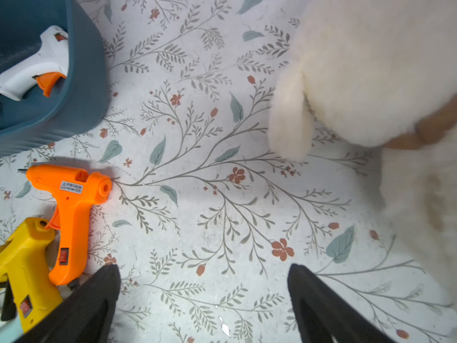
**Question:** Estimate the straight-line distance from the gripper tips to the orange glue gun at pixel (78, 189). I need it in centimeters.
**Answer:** 17.6 cm

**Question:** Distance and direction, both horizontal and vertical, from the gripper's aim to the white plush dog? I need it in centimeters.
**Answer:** right 9.6 cm / up 9.1 cm

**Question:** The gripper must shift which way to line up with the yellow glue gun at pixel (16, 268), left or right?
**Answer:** left

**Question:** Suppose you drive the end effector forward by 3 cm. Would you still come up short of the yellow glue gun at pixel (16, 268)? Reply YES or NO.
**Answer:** YES

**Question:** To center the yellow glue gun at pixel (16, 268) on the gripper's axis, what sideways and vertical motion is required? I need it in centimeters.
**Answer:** left 19.4 cm / down 8.6 cm

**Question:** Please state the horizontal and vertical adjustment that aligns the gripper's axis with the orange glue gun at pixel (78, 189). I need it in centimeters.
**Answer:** left 13.5 cm / down 2.4 cm

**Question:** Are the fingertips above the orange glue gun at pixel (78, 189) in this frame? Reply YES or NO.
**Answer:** NO

